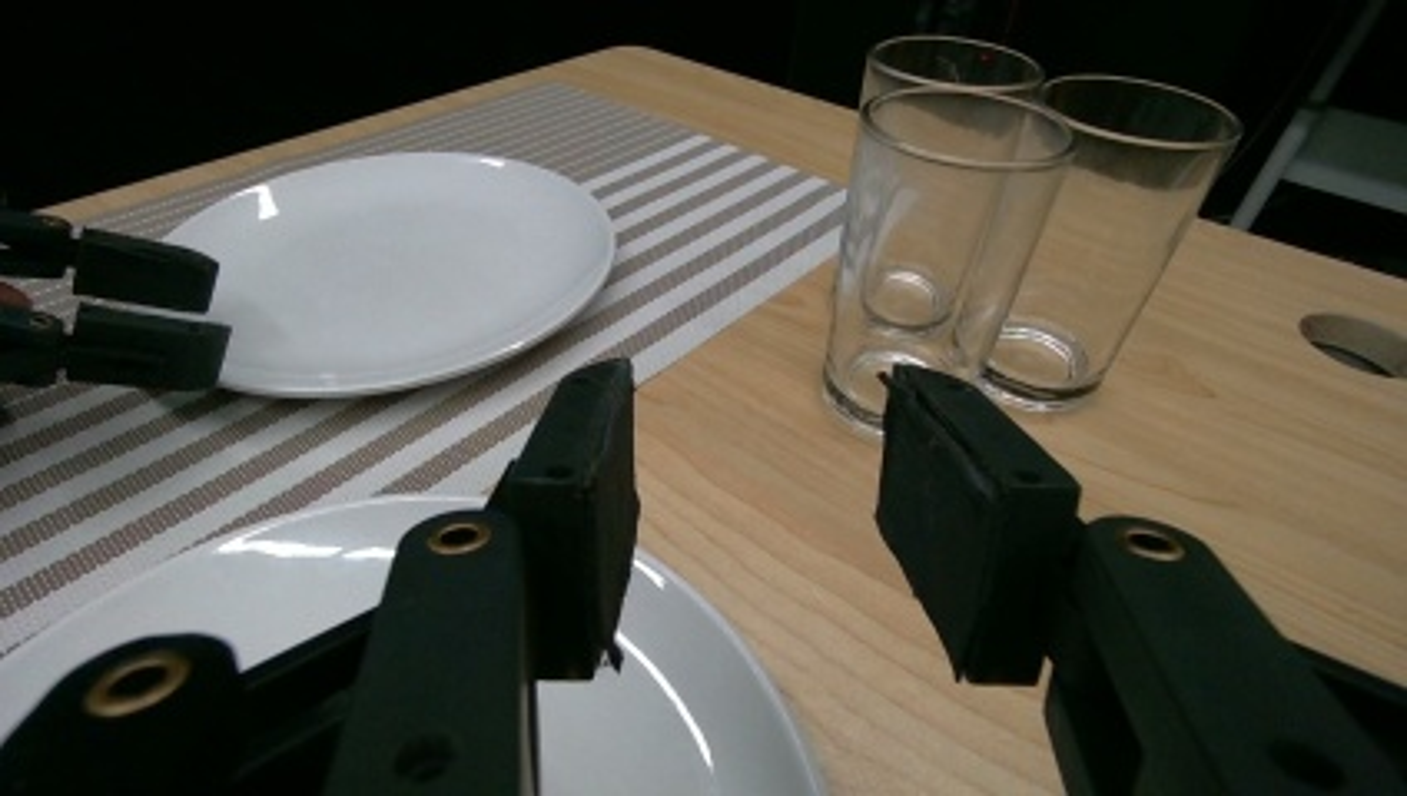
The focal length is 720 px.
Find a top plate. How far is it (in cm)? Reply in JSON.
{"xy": [413, 260], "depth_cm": 34.2}
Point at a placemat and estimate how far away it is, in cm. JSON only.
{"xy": [144, 472], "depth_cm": 24.3}
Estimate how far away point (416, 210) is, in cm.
37.7
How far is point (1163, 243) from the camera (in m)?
0.235
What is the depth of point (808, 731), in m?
0.186
